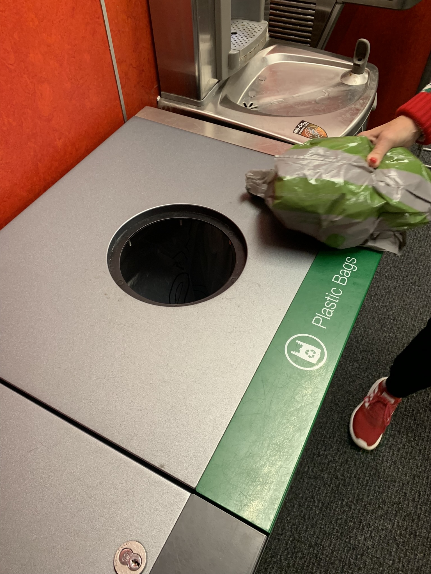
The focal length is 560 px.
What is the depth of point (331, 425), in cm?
124.8
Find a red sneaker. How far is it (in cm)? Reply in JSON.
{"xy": [373, 416], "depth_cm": 117.3}
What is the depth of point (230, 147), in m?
0.973
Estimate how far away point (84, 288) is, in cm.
80.1
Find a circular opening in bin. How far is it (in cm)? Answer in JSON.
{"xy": [177, 255], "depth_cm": 102.0}
